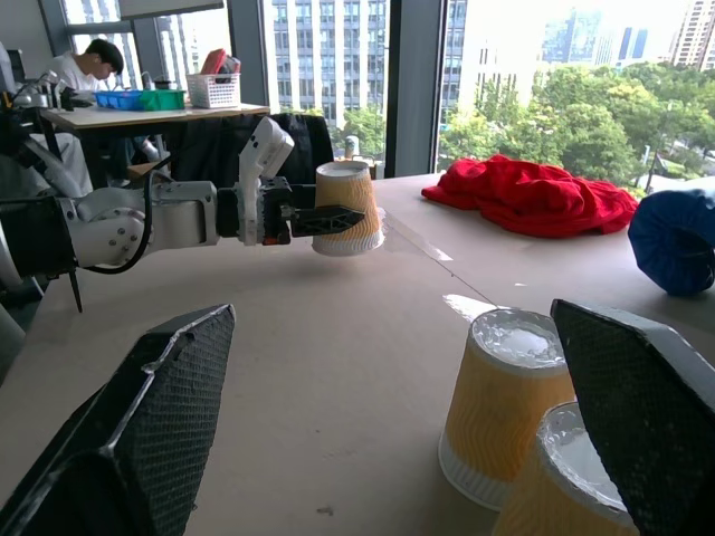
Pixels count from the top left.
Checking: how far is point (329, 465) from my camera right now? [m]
0.250 meters.
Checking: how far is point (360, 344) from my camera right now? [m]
0.353 meters.
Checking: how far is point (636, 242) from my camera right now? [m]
0.416 meters.
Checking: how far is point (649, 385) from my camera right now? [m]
0.069 meters.
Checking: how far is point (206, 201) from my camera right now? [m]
0.394 meters.
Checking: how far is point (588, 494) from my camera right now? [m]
0.138 meters.
